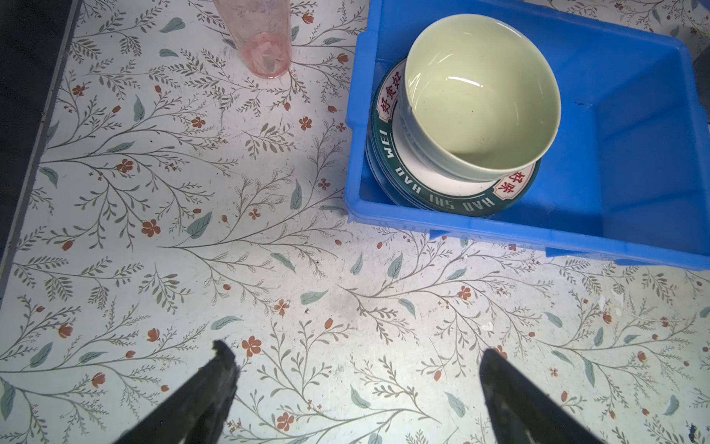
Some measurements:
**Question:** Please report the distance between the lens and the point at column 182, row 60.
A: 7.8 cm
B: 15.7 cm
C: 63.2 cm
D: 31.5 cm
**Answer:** D

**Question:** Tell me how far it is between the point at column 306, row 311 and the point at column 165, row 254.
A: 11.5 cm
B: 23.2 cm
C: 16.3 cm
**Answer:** C

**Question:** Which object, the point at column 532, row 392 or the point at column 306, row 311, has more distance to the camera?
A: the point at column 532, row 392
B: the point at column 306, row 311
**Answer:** B

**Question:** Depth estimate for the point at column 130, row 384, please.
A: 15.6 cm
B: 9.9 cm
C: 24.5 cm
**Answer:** C

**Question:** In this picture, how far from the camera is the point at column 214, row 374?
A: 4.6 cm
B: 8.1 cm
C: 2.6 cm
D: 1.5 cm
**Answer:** B

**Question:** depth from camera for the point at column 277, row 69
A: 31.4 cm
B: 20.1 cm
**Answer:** A

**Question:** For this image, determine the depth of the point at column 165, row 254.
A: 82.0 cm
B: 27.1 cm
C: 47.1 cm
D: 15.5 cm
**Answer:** B

